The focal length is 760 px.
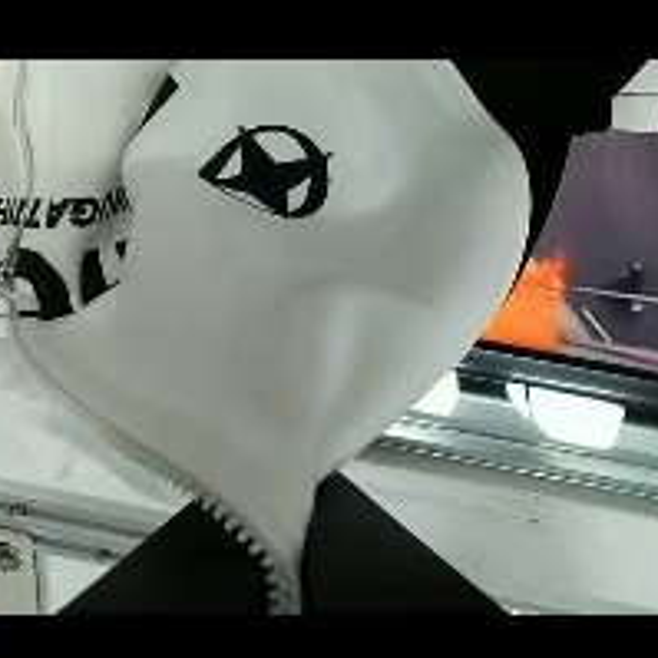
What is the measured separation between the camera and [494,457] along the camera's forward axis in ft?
1.215

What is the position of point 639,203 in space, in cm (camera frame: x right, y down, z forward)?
(12.0, -4.8, 30.8)

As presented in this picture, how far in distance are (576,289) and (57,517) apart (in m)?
0.310

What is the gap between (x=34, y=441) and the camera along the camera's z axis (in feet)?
1.347

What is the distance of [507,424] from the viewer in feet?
1.185

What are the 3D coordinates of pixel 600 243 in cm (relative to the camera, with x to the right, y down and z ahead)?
(10.9, -3.4, 31.7)

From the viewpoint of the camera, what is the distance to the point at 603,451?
360 millimetres

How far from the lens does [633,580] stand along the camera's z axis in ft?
1.281

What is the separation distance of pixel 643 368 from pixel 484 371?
0.217 ft

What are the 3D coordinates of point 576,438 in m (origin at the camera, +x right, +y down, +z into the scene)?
(0.115, 0.051, 0.359)

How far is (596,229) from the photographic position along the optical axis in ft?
1.033

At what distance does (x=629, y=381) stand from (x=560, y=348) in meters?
0.034

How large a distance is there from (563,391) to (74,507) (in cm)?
27.5

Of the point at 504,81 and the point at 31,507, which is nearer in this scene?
the point at 504,81

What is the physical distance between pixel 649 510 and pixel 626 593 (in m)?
0.054

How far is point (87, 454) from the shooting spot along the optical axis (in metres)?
0.409

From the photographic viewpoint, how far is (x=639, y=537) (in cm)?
37.9

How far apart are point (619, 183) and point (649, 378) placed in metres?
0.089

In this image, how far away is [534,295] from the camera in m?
0.331

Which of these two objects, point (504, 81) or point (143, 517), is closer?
point (504, 81)

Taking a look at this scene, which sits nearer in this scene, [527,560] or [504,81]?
[504,81]
